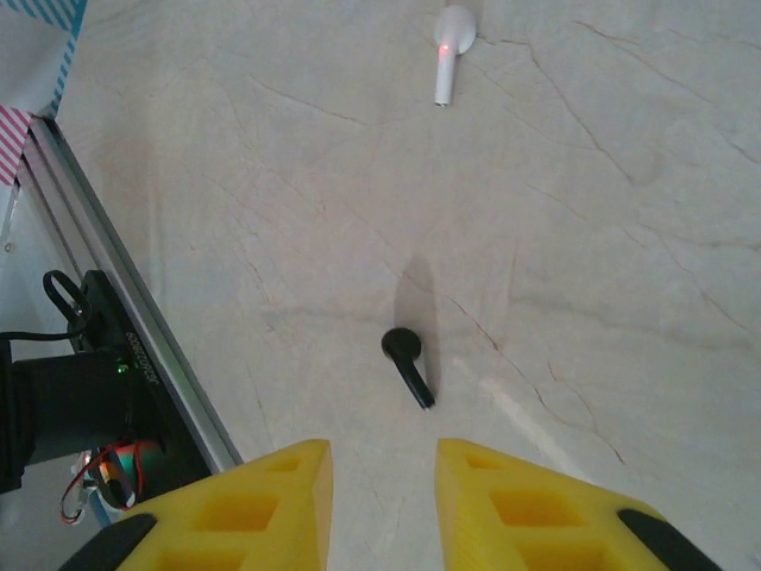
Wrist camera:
(1) If the robot picked up the white earbud at (x=452, y=42), which way would it have to carry it in the image to reach the aluminium rail at (x=145, y=306), down or up?
(A) down (B) up
Solution: (A)
(2) Is the white earbud at (x=452, y=42) to the right or left of the gripper in the image?
(A) left (B) right
Solution: (B)
(3) Tell me whether the aluminium rail at (x=145, y=306) has to head closer to the camera or farther from the camera to reach the white earbud at (x=452, y=42).
(A) farther (B) closer
Solution: (B)
(4) Across the image, toward the white earbud at (x=452, y=42), which way does the aluminium rail at (x=145, y=306) need to go? Left or right?
(A) left (B) right
Solution: (B)
